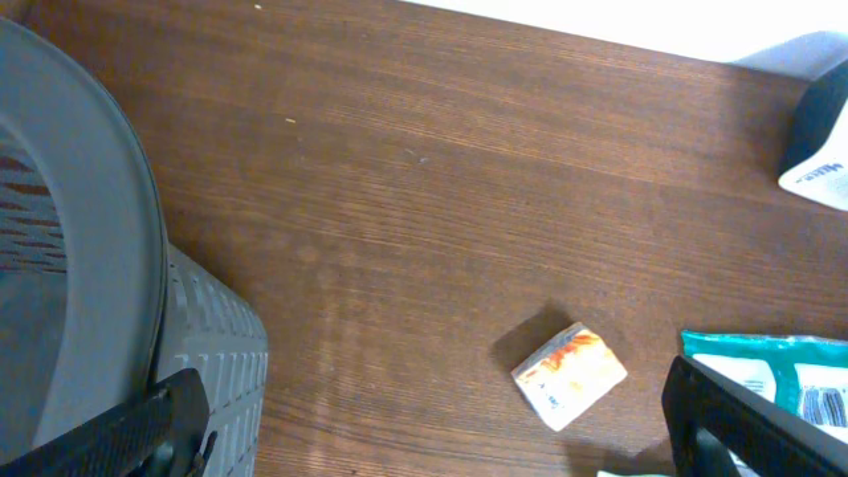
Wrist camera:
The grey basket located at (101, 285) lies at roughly 84 millimetres from the camera.
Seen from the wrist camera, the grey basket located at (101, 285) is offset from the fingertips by 63 millimetres to the left.
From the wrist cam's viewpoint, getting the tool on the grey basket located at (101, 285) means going up.
